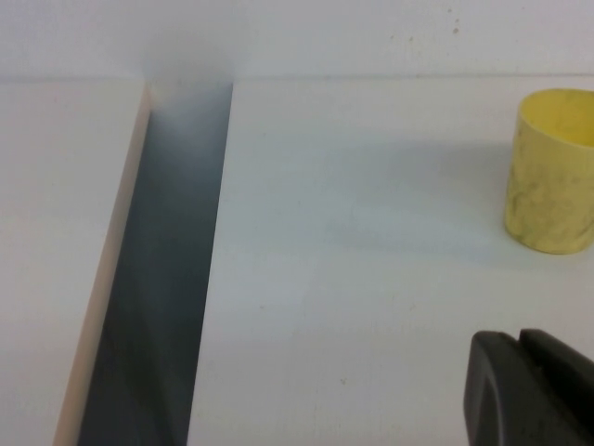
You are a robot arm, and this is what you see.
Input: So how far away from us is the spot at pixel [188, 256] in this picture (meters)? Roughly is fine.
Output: 0.72
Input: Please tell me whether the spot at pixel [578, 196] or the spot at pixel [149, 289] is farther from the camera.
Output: spot at pixel [149, 289]
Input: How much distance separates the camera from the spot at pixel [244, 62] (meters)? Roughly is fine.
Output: 0.56
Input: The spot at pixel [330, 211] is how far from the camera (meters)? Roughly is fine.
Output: 0.41
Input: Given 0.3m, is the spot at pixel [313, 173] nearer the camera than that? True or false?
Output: False
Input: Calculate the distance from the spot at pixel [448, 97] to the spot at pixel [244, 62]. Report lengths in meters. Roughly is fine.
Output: 0.20
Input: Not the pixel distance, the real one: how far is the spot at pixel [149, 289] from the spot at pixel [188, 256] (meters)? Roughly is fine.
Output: 0.08
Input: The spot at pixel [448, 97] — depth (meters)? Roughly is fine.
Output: 0.55
